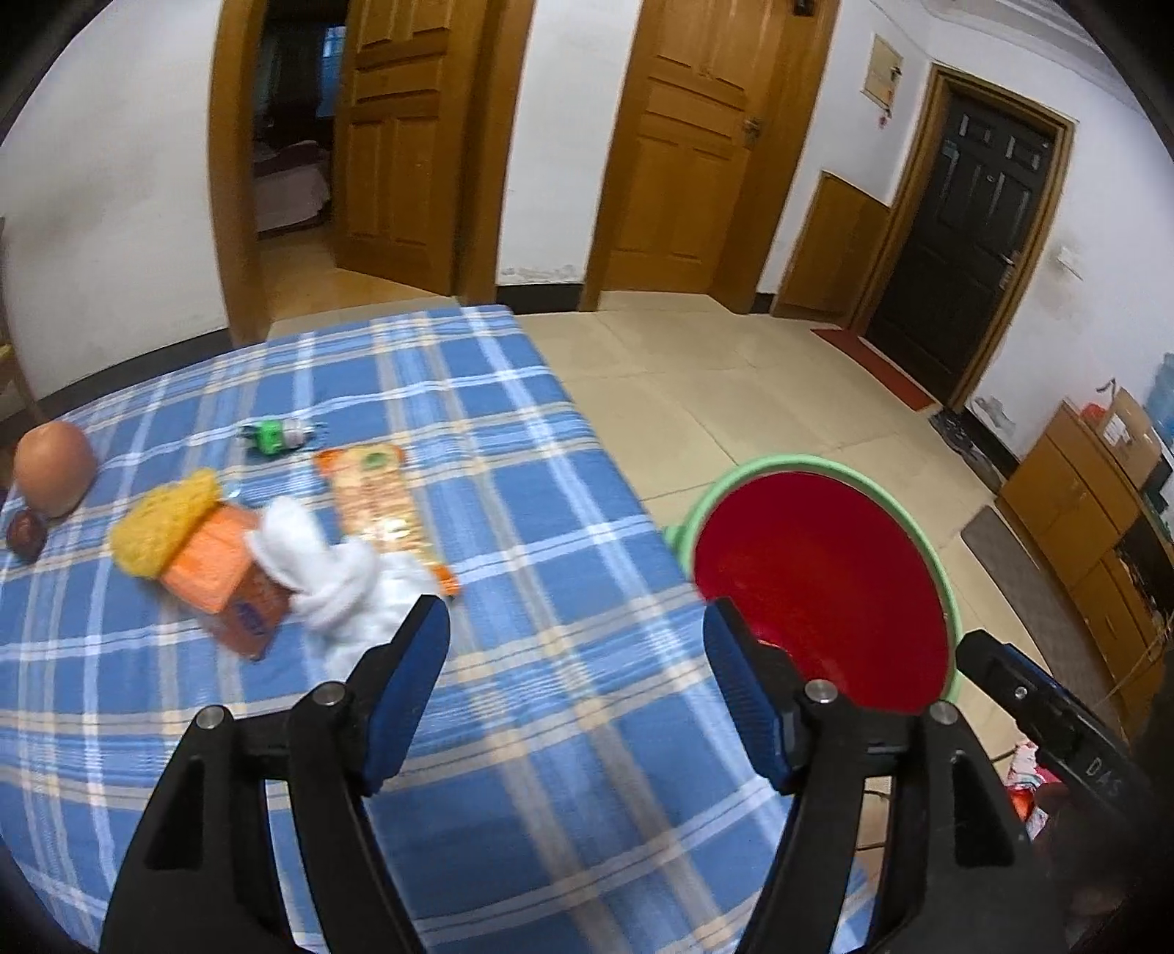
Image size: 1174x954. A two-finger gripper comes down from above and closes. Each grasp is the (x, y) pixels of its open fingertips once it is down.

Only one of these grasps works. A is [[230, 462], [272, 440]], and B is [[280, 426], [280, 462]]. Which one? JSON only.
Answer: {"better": "B", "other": "finger_hits_object"}

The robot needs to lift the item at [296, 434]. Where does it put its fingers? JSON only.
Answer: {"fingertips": [[296, 466], [301, 415]]}

